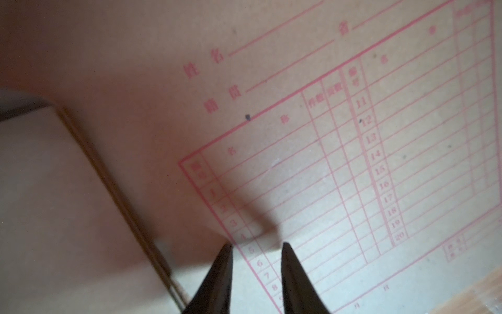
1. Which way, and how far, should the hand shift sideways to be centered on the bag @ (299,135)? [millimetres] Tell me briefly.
22 mm right, roughly.
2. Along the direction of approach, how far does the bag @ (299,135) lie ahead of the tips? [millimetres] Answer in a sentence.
It's 17 mm.
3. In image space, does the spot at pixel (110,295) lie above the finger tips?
No.
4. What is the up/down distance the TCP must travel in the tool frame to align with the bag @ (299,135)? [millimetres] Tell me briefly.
Estimate: 56 mm up.
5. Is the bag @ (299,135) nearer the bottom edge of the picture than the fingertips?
No.
